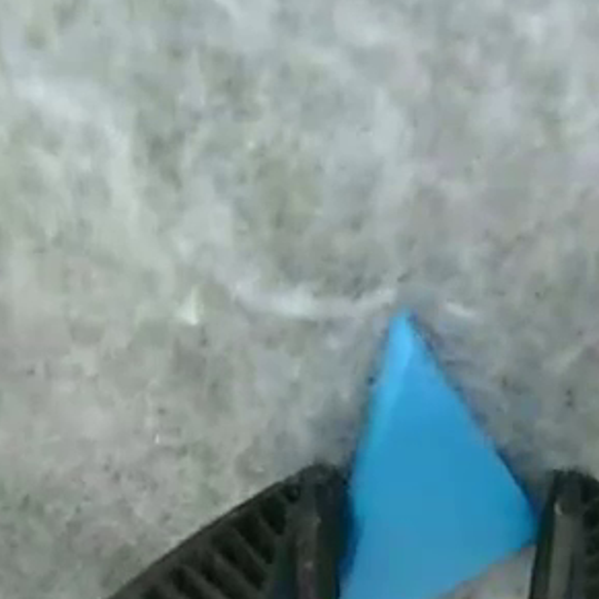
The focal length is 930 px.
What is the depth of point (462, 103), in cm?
10.3
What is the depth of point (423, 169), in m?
0.105
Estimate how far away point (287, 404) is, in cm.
11.3
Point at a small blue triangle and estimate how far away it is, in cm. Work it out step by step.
Pixel: (420, 453)
Edge pixels: (350, 482), (534, 526)
Span in the image = sqrt((534 - 350)^2 + (526 - 482)^2) = 189 px
Actual span: about 2.3 cm
Depth = focal length * actual span / span in the image = 930 * 2.3 / 189 = 11.3 cm
